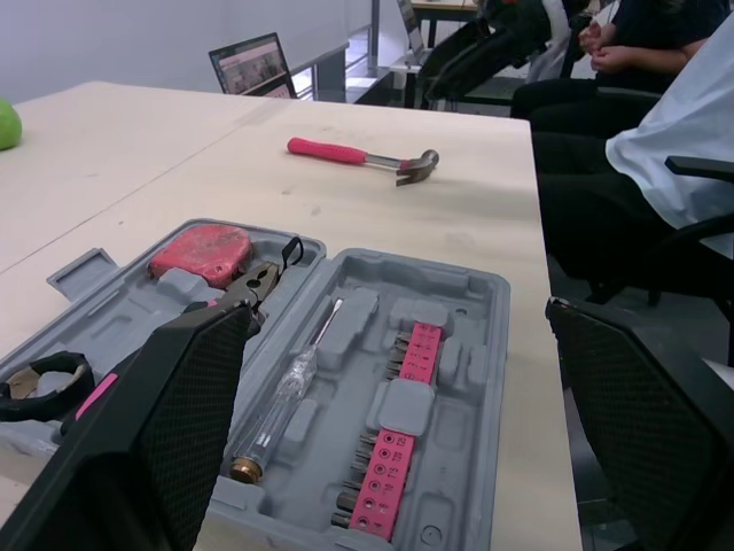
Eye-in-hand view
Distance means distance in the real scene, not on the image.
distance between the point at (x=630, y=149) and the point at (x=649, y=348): 95 centimeters
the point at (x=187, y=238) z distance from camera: 32 centimeters
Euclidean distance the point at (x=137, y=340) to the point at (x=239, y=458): 11 centimeters
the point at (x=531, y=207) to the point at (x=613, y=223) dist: 51 centimeters
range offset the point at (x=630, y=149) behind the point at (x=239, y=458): 67 centimeters
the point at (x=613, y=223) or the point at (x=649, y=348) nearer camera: the point at (x=649, y=348)
